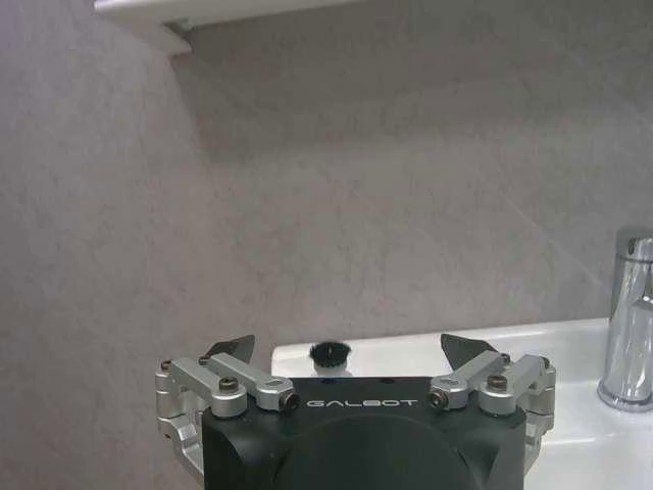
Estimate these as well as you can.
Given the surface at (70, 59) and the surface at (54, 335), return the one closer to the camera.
the surface at (70, 59)
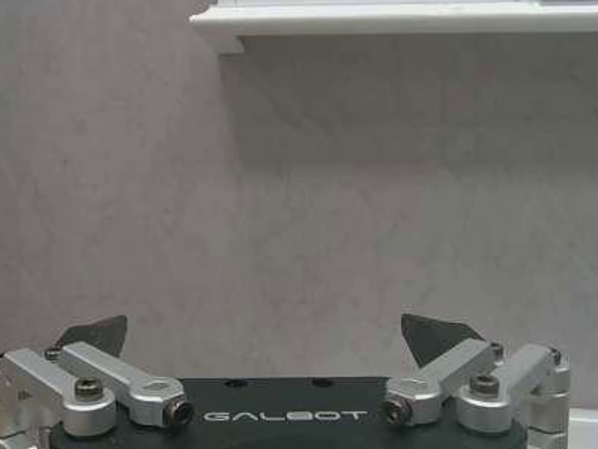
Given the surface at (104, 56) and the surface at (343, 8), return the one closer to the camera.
the surface at (343, 8)
